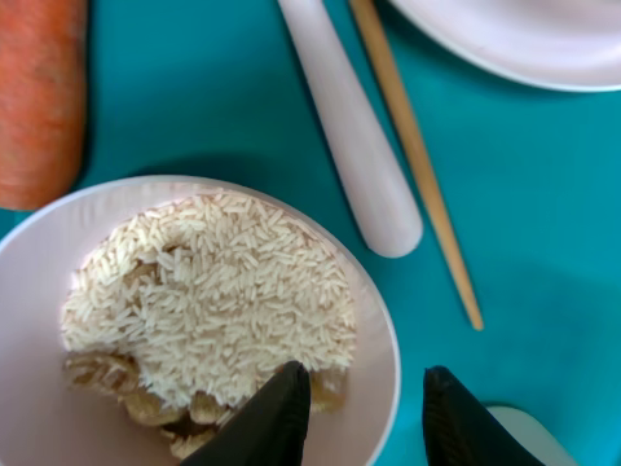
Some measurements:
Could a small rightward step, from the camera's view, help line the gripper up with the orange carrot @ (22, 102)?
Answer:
No.
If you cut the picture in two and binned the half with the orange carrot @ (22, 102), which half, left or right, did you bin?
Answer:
Left.
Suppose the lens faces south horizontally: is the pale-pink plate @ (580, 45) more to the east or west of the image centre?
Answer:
West.
